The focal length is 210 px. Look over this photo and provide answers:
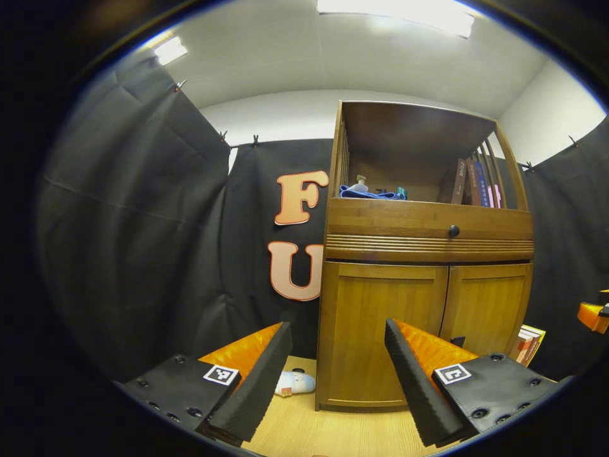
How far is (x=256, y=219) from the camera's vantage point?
1123 mm

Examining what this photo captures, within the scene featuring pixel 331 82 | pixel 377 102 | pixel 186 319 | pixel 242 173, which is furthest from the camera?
pixel 331 82

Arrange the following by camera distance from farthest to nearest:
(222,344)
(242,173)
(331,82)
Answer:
1. (331,82)
2. (242,173)
3. (222,344)

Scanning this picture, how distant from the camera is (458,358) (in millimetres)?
61

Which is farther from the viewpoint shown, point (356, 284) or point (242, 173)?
point (242, 173)

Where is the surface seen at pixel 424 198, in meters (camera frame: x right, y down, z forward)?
(0.543, -0.158, 0.802)

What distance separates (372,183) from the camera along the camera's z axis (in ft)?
2.903

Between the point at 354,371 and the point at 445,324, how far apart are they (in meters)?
0.264

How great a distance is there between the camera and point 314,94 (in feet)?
4.931

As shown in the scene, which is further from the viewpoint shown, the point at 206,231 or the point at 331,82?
the point at 331,82

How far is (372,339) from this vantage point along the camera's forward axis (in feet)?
1.265

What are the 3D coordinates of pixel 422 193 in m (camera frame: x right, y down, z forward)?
(0.536, -0.190, 0.810)

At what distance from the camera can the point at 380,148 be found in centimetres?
84.5

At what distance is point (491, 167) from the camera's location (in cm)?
53.7

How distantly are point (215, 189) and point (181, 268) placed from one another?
21.19 inches

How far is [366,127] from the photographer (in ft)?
2.353

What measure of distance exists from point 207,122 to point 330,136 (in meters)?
0.799

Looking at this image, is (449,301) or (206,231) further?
(206,231)

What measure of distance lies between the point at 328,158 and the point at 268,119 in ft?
2.473

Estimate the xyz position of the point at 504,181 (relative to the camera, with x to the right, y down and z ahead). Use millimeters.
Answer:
(1313, -377, 830)

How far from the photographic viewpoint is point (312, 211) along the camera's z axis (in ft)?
3.303

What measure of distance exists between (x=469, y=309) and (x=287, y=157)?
121.0 cm

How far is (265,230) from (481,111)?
312.7cm
